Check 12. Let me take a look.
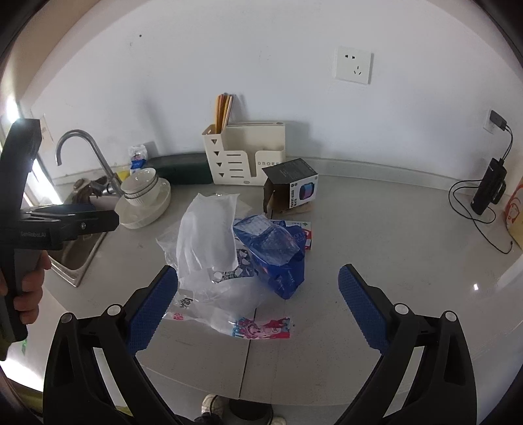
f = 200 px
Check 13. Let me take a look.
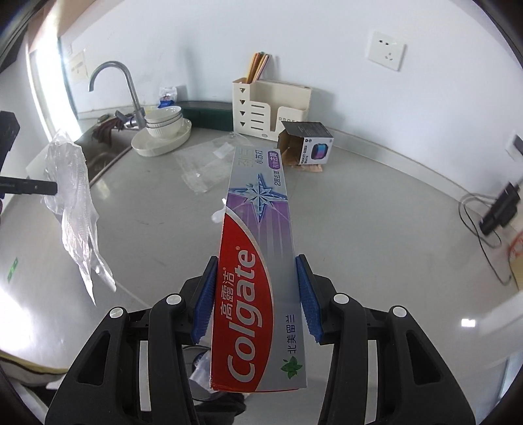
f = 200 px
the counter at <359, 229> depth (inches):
14.7
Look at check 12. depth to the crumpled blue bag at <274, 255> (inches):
10.5
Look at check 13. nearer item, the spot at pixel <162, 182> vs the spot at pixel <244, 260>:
spot at pixel <244, 260>
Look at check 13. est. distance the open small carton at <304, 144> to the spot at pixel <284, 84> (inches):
7.7
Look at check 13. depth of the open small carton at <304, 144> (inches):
16.9
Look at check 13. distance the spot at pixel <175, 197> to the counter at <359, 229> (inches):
15.4
